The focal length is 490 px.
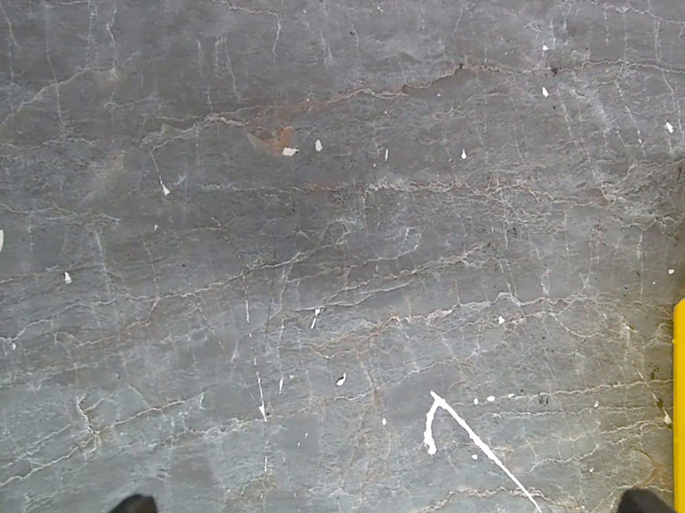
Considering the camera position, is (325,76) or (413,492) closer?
(413,492)

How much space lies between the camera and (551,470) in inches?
8.43

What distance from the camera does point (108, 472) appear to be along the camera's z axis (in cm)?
21.2

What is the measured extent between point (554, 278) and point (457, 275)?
0.049 m

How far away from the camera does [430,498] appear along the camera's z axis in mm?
211

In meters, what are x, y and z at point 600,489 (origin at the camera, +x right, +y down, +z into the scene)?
(0.119, 0.100, 0.213)

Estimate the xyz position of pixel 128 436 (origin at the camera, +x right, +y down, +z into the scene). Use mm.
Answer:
(-87, 70, 214)

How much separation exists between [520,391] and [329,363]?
0.089m

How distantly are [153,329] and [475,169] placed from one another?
16.5 cm

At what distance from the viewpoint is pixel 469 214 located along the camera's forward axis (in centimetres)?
23.5

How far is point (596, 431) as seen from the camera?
21.7cm

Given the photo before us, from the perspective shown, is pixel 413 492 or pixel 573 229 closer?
pixel 413 492

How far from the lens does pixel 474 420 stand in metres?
0.217

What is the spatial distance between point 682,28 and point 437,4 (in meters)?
0.141

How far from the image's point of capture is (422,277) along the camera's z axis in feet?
0.750

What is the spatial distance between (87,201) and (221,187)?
0.058 m

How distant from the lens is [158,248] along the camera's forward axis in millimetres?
228

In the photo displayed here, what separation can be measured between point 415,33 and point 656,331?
0.185m

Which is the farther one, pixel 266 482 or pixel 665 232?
pixel 665 232

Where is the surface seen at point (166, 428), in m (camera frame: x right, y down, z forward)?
(-0.072, 0.068, 0.215)

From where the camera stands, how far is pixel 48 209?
0.230 meters
